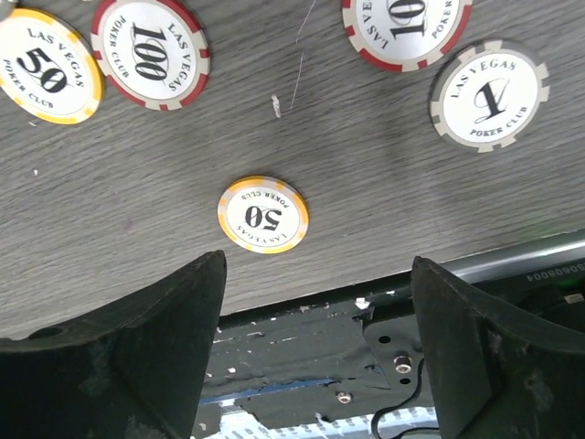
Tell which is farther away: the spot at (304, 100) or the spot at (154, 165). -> the spot at (154, 165)
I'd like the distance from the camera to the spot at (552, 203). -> 0.156 meters
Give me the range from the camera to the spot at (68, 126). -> 0.164 meters
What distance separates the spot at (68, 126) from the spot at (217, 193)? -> 0.063 meters
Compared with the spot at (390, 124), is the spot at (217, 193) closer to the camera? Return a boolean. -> false
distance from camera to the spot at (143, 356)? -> 0.087 meters
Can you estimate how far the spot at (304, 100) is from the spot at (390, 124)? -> 0.033 meters
